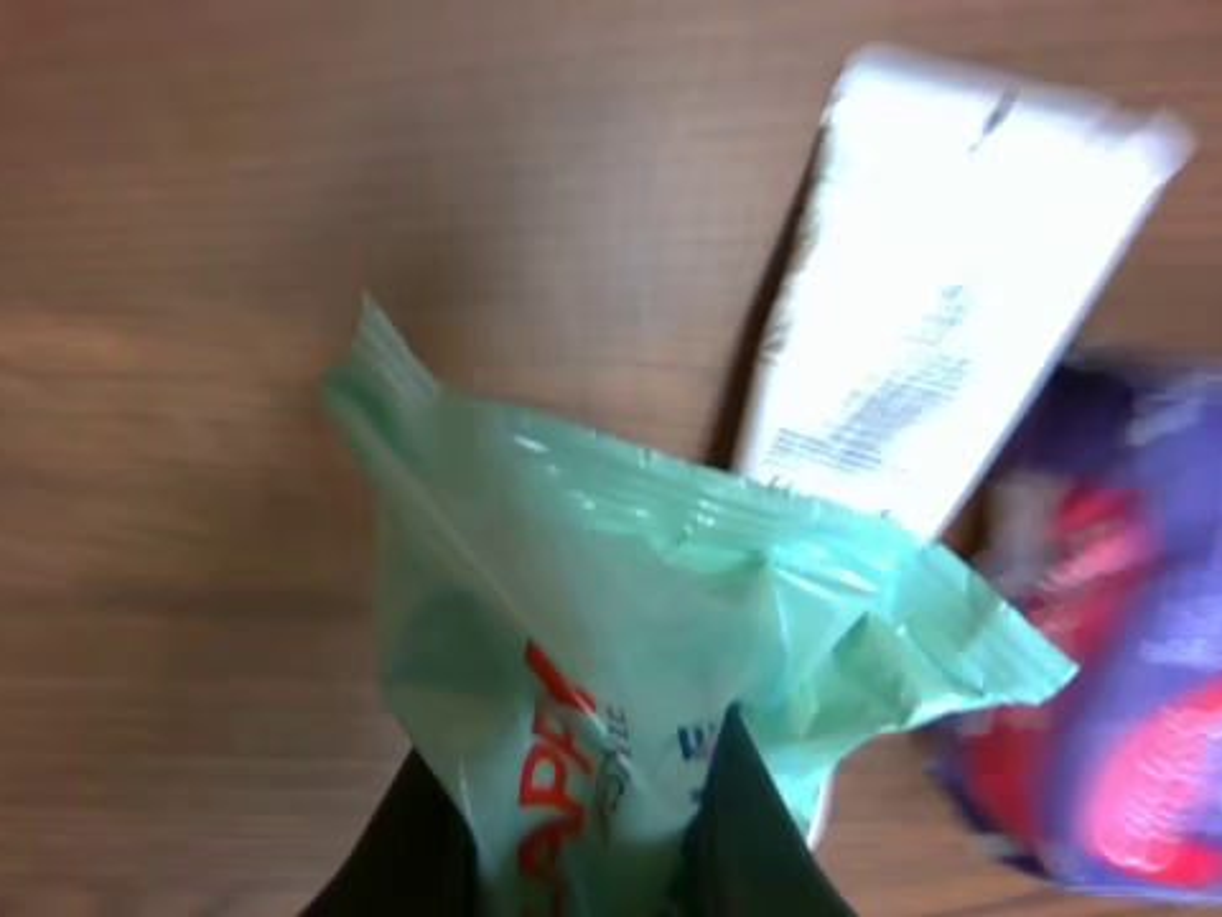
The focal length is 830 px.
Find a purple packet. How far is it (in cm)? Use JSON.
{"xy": [1192, 638], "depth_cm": 18.4}
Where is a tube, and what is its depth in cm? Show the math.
Pixel: (963, 284)
Edge pixels: (790, 246), (1072, 334)
Span in the image = sqrt((1072 - 790)^2 + (334 - 246)^2) = 295 px
Real span ≈ 7.1 cm
Depth = focal length * real span / span in the image = 830 * 7.1 / 295 = 20.0 cm
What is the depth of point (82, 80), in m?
0.202
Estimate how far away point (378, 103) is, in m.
0.209
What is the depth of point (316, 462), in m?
0.222
